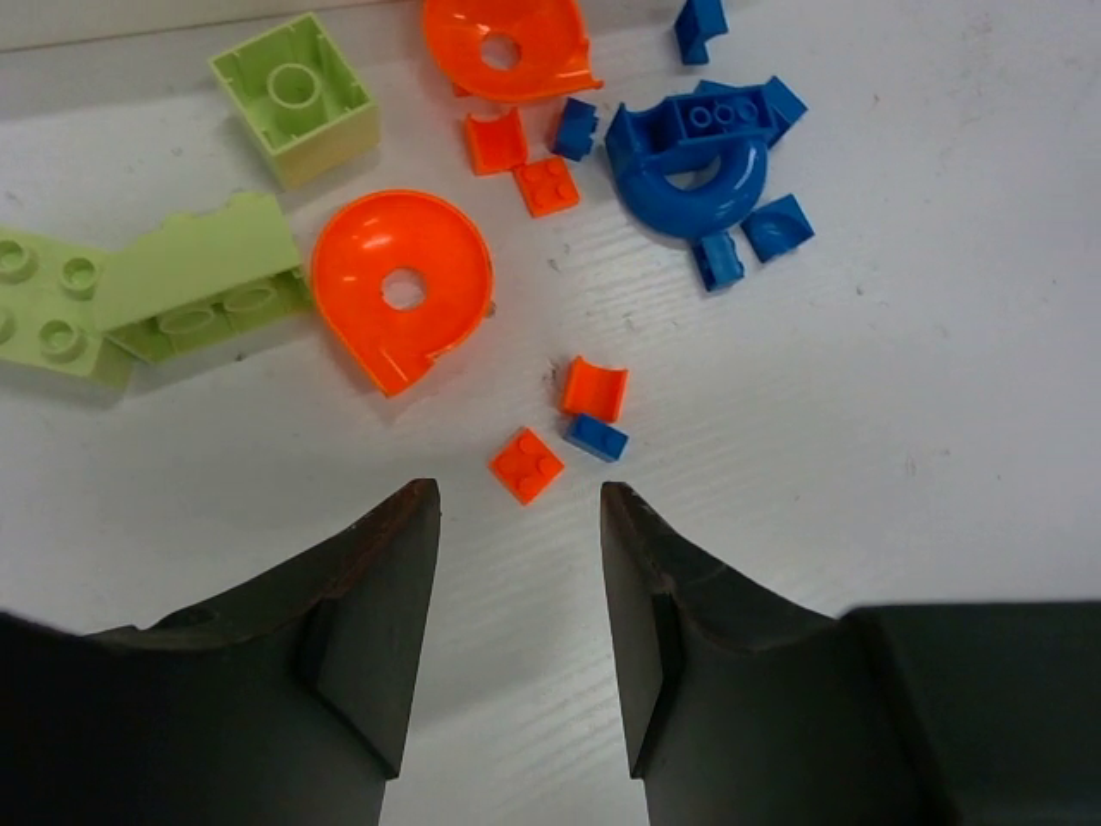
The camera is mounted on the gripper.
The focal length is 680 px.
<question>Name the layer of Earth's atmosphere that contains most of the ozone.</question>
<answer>The stratosphere</answer>
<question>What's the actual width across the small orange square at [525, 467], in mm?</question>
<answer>Roughly 17 mm.</answer>
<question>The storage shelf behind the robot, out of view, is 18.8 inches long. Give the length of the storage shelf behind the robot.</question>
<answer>18.8 inches</answer>
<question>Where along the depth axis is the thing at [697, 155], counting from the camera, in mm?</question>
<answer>Depth: 206 mm.</answer>
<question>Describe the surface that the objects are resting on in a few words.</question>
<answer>A scuffed, whitish flat surface</answer>
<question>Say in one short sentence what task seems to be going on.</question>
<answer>A gripper seems to be picking up or sorting plastic toy pieces by colour.</answer>
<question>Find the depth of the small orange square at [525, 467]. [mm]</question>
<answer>Roughly 191 mm.</answer>
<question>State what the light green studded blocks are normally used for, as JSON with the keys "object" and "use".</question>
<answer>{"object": "light green studded blocks", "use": "building toy structures by snapping pieces together"}</answer>
